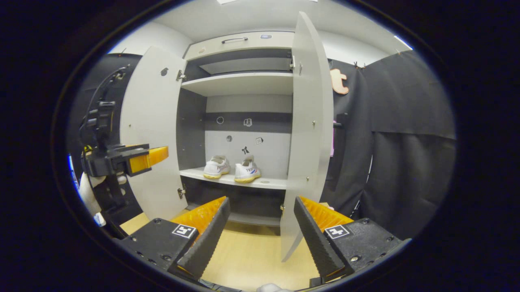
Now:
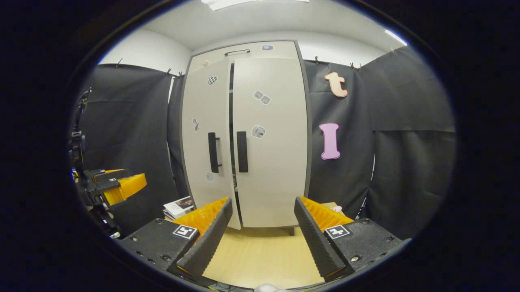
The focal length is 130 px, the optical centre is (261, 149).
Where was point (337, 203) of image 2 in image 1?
[330, 204]
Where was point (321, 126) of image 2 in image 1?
hidden
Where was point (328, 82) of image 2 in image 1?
[329, 79]
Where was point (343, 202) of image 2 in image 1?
[336, 204]
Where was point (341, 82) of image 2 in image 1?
[343, 80]
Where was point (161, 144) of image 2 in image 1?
hidden
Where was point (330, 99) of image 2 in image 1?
hidden
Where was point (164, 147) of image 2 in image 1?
hidden
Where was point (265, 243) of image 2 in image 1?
[250, 241]
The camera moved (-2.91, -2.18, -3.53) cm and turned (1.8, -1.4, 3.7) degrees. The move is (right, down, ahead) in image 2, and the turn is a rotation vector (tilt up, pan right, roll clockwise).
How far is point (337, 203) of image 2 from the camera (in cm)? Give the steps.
Match in image 1: (330, 204)
Lens distortion: too large to triangulate
Depth ~ 93.7 cm
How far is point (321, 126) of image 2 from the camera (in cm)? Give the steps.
Match in image 1: hidden, so can't triangulate
Depth ~ 90.7 cm
